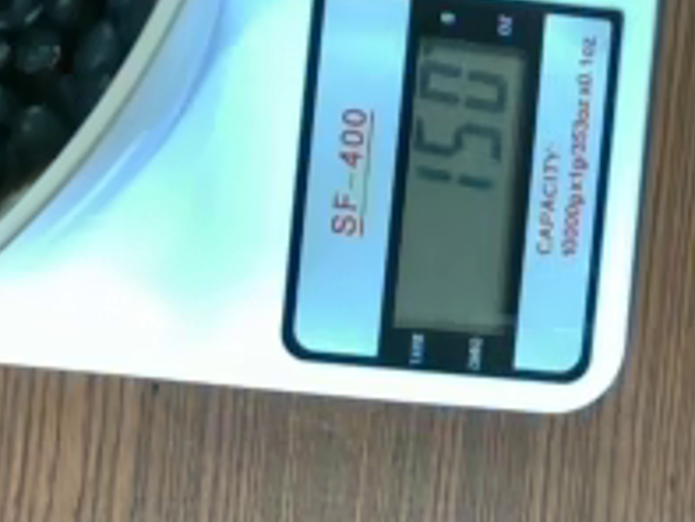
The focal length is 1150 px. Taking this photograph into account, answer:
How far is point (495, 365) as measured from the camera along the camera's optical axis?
0.670 ft

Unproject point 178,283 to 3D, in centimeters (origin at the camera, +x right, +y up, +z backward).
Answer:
(-2.9, -0.4, -20.3)

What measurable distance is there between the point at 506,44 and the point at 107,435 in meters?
0.11

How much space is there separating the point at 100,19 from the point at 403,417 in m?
0.09

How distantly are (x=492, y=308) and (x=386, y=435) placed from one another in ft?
0.12

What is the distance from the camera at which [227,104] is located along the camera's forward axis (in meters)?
0.20

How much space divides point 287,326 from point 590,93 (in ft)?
0.22

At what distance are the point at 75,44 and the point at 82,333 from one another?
0.05 metres

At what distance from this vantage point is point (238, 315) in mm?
203

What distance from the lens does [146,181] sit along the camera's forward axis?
7.99 inches

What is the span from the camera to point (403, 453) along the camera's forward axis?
0.723ft

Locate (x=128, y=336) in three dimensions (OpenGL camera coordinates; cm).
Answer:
(-3.8, -1.3, -20.4)

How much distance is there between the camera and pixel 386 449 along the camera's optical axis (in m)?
0.22

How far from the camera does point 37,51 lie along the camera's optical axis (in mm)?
177

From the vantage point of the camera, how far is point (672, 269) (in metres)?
0.22

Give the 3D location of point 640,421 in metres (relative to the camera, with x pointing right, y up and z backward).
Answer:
(0.057, -0.031, -0.217)

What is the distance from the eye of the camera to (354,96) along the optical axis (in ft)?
0.66

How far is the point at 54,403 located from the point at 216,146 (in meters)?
0.06
